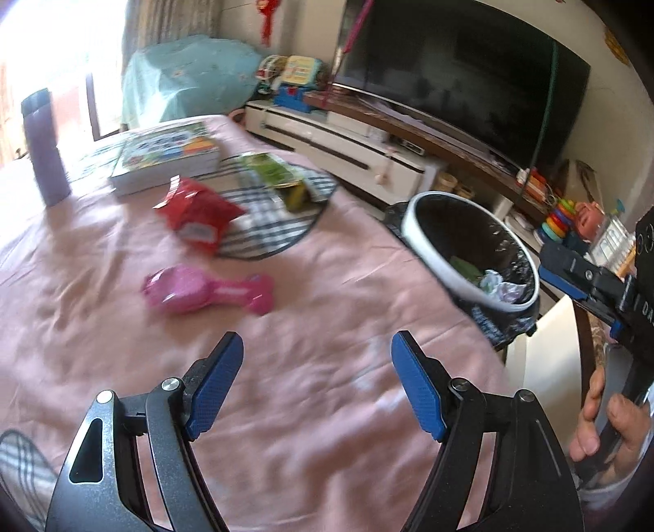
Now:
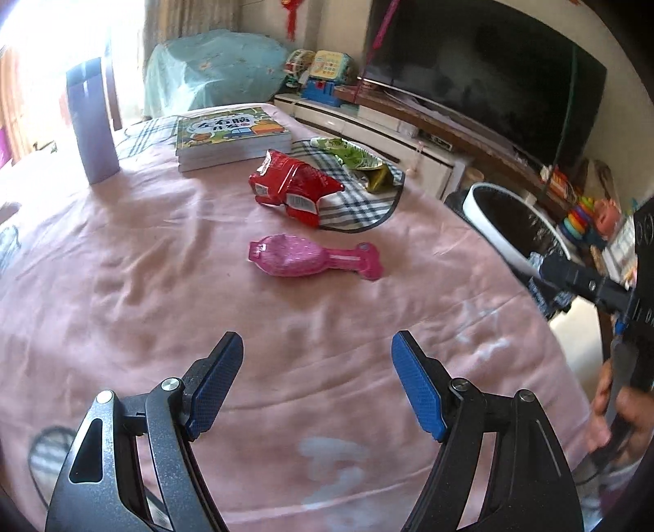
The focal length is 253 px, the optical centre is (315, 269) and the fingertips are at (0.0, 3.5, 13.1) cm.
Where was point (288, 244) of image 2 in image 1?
[175, 279]
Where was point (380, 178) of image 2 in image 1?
[297, 195]
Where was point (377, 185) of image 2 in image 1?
[297, 203]
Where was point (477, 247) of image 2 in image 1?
[405, 271]
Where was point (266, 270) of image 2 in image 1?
[153, 305]
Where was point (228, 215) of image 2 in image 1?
[140, 245]
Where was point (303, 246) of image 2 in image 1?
[187, 281]
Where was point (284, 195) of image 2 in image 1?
[182, 225]
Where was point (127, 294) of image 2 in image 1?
[57, 320]
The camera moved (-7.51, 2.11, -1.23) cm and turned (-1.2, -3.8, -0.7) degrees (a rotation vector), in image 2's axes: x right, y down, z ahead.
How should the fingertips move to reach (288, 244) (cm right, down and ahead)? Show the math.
In image 1: (175, 279)
Lens distortion: too large to triangulate
Depth ~ 19.4 cm
Right of the camera = (x - centre x) * depth / focal length = (288 - 315) * 19.4 / 253 = -2.1 cm
Down from the camera = (y - centre y) * depth / focal length = (244 - 269) * 19.4 / 253 = -1.9 cm
Offset = (right, down, depth) - fingertips = (-2.1, -1.9, 19.4) - (0.0, 3.5, 13.1) = (-2.1, -5.4, 6.3) cm
Would the fingertips close on that exact spot? no
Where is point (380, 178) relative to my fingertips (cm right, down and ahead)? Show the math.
In image 1: (297, 195)
Lens distortion: too large to triangulate
Depth ~ 26.8 cm
Right of the camera ~ 7.4 cm
Down from the camera ~ -10.3 cm
Offset = (right, down, depth) - fingertips = (7.4, -10.3, 26.8) - (0.0, 3.5, 13.1) = (7.4, -13.8, 13.7) cm
Would the fingertips close on that exact spot? no
